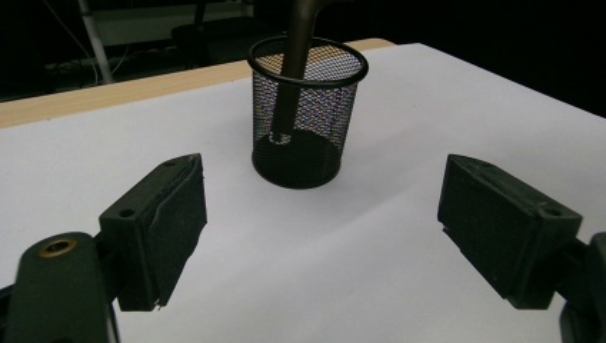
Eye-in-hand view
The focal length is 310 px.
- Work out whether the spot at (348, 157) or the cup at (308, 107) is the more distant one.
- The spot at (348, 157).
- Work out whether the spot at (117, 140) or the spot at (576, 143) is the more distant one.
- The spot at (576, 143).
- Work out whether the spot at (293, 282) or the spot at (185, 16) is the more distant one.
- The spot at (185, 16).
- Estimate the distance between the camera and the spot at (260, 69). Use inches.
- 8.2 inches.
